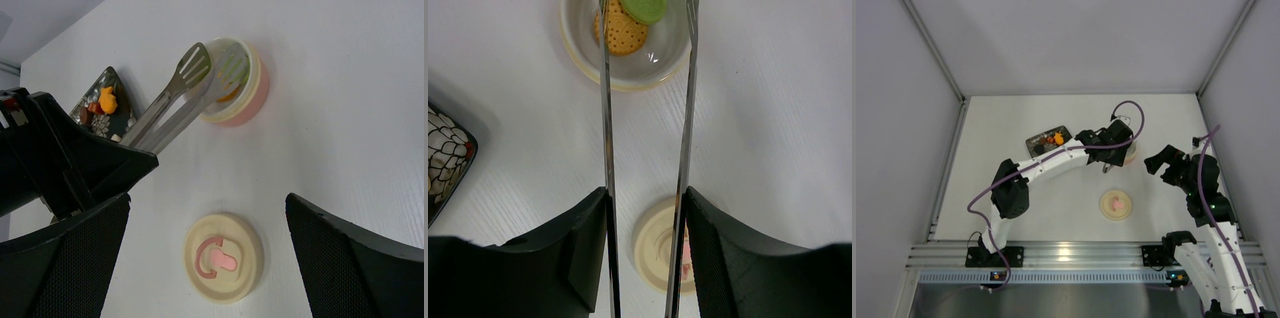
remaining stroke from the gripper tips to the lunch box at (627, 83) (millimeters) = 104
